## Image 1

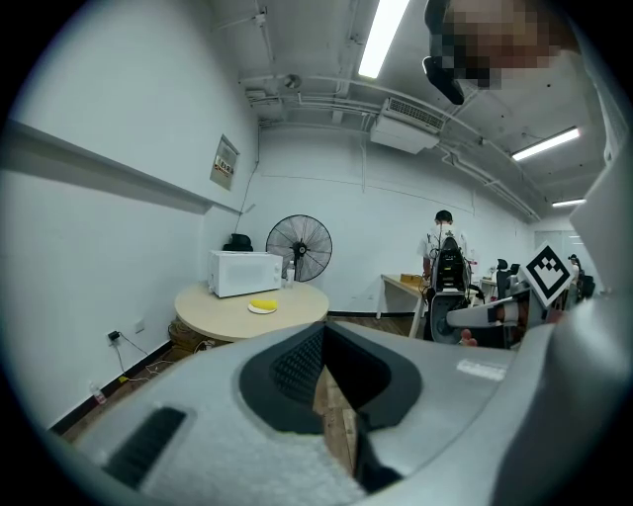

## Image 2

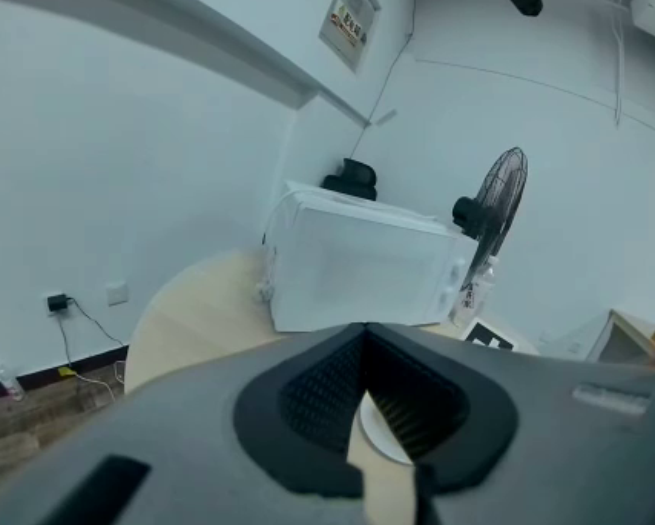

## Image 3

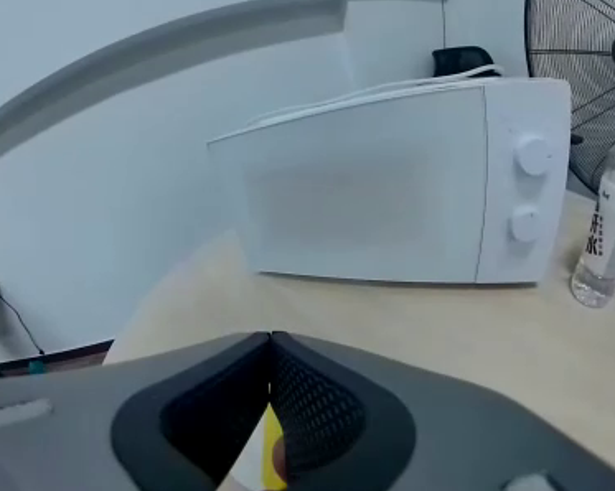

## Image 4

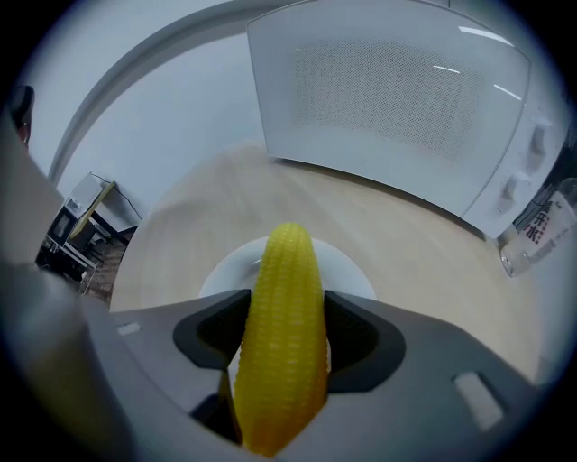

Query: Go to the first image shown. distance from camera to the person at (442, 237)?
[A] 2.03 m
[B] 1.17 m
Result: [B]
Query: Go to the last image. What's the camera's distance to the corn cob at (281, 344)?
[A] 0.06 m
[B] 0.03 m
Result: [A]
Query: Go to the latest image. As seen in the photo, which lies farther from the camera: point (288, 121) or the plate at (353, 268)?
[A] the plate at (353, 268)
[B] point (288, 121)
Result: [B]
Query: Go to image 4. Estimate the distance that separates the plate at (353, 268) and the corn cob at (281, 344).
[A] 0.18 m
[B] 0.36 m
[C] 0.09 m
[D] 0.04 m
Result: [C]
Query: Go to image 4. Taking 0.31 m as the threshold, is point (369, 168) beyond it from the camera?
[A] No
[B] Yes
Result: [A]
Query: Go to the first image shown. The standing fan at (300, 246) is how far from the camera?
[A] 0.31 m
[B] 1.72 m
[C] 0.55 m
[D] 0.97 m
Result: [B]
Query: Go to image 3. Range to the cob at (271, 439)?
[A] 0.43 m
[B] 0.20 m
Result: [B]
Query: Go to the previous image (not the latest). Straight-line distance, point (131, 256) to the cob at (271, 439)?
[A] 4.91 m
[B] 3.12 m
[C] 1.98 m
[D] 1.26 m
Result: [D]
